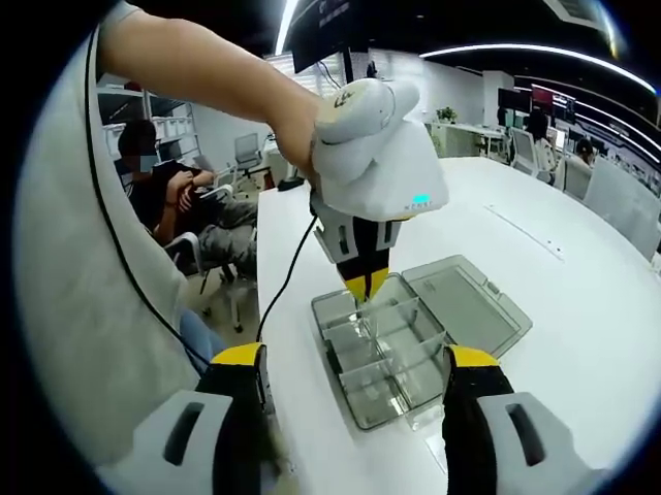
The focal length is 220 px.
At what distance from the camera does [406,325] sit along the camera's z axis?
261mm

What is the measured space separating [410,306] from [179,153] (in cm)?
347.7

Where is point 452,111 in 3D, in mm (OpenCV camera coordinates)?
(2163, -2879, 3424)

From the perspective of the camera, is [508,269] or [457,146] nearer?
[508,269]

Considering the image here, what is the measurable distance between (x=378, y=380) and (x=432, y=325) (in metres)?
0.085

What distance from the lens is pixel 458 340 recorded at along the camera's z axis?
22.1cm

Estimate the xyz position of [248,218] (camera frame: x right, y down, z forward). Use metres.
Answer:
(-0.527, -0.177, 1.064)

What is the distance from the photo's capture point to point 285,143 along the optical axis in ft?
0.464

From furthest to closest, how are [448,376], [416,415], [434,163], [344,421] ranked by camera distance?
1. [344,421]
2. [416,415]
3. [434,163]
4. [448,376]

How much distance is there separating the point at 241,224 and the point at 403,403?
1.119 meters

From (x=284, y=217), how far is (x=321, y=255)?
213 millimetres

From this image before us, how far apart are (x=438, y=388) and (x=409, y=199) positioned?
0.205m

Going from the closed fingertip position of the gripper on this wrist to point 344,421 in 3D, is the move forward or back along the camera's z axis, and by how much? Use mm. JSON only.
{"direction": "forward", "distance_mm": 44}

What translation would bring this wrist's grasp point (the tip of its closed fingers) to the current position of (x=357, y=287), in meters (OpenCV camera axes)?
(-0.001, -0.020, 0.083)

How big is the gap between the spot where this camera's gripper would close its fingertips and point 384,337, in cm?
13.8

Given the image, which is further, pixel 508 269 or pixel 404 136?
pixel 508 269

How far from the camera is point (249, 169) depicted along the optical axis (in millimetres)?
3292

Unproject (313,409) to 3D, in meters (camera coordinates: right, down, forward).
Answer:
(-0.036, 0.168, 0.184)

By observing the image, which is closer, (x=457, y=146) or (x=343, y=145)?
(x=343, y=145)

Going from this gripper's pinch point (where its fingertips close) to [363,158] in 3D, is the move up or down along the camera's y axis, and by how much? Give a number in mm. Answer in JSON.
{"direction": "up", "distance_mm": 94}

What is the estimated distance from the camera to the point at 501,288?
0.924ft

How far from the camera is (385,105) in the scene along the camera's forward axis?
72 mm

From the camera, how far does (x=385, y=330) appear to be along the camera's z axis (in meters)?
0.260

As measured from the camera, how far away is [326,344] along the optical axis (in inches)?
8.16

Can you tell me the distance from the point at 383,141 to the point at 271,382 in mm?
260

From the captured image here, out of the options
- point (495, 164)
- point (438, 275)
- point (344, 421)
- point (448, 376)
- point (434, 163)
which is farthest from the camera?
point (495, 164)

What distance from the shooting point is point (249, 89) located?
0.410ft
